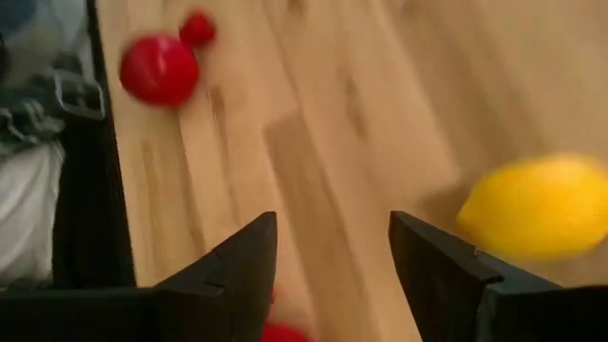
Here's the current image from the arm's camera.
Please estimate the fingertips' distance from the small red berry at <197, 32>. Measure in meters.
about 0.263 m

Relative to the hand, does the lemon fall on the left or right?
right

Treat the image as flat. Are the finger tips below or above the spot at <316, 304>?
above

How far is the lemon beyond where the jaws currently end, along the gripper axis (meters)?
about 0.037 m

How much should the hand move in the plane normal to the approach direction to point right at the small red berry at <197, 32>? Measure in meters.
left: 0.117 m, up: 0.077 m

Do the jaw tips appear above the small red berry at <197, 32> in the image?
no

